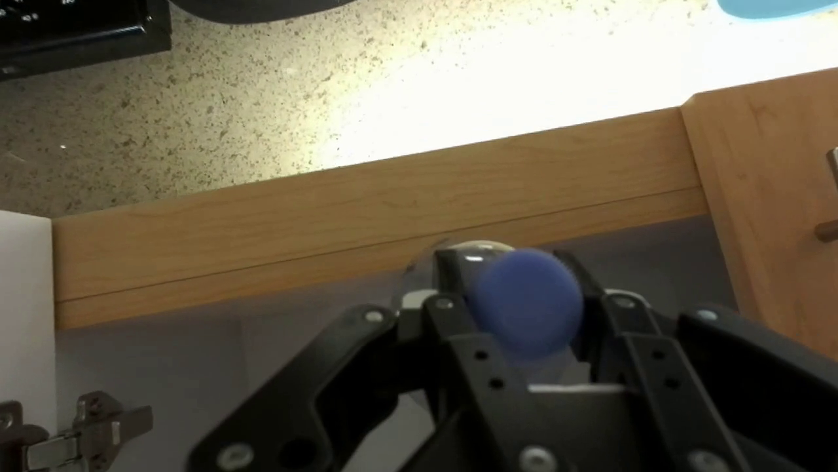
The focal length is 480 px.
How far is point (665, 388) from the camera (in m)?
0.09
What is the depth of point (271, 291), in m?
0.28
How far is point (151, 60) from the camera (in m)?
0.60
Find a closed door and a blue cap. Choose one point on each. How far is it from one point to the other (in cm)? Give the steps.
Closed door: at (765, 196), depth ≈ 25.5 cm
Blue cap: at (527, 302), depth ≈ 13.5 cm
Gap across the image ≈ 15.8 cm
Depth gap = 25.5 - 13.5 = 12.0 cm
Straight-line distance = sqrt(gap across the image^2 + depth gap^2) = sqrt(15.8^2 + 12.0^2) = 19.8 cm
